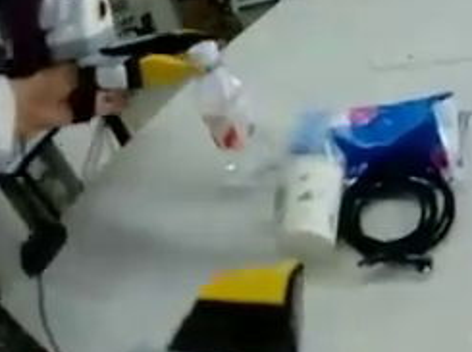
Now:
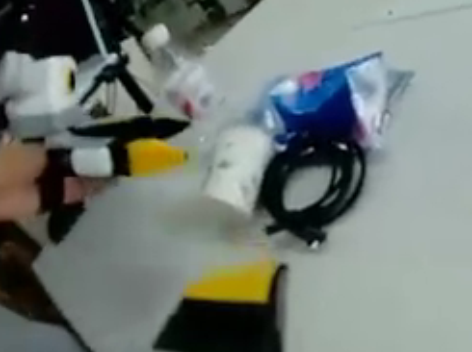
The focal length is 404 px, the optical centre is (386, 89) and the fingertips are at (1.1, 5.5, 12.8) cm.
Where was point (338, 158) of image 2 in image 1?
[420, 191]
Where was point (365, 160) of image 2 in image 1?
[450, 193]
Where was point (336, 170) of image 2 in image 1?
[424, 202]
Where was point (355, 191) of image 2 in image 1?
[446, 222]
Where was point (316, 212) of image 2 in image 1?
[413, 242]
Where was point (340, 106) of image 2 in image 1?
[420, 141]
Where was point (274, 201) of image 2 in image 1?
[354, 232]
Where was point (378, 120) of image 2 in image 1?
[458, 155]
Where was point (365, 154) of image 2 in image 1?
[449, 188]
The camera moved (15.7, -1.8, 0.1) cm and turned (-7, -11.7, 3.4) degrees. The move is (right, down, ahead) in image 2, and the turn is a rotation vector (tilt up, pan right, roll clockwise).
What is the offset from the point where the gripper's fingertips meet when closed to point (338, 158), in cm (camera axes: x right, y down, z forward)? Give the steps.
Same point in image 1: (420, 191)
Lens distortion: small
Without the rotation = (420, 191) rotated by (7, 11.7, -3.4) degrees = (509, 138)
Disparity in x = 509 - 338 = 171 px
Pixels from centre = 509 - 386 = 123 px
Depth = (focal length * move right - pixels from centre * move ahead) / disparity = (404 * 15.7 - 123 * 0.1) / 171 = (6342.8 - 12.3) / 171 = 6330.5 / 171 = 37.0 cm
Right of the camera = (x - centre x) * depth / focal length = (338 - 386) * 37.0 / 404 = -4.4 cm
Down from the camera = (y - centre y) * depth / focal length = (158 - 89) * 37.0 / 404 = 6.3 cm
Offset = (right, down, depth) - fingertips = (-4.4, 6.3, 37.0) - (1.1, 5.5, 12.8) = (-5.5, 0.8, 24.2) cm
Between the fingers? no
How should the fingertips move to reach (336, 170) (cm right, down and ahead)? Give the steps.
Same point in image 1: (424, 202)
Lens distortion: small
Without the rotation = (424, 202) rotated by (7, 11.7, -3.4) degrees = (513, 149)
Disparity in x = 513 - 336 = 177 px
Pixels from centre = 513 - 386 = 127 px
Depth = (focal length * move right - pixels from centre * move ahead) / disparity = (404 * 15.7 - 127 * 0.1) / 177 = (6342.8 - 12.7) / 177 = 6330.1 / 177 = 35.8 cm
Right of the camera = (x - centre x) * depth / focal length = (336 - 386) * 35.8 / 404 = -4.4 cm
Down from the camera = (y - centre y) * depth / focal length = (170 - 89) * 35.8 / 404 = 7.2 cm
Offset = (right, down, depth) - fingertips = (-4.4, 7.2, 35.8) - (1.1, 5.5, 12.8) = (-5.5, 1.7, 23.0) cm
Between the fingers? no
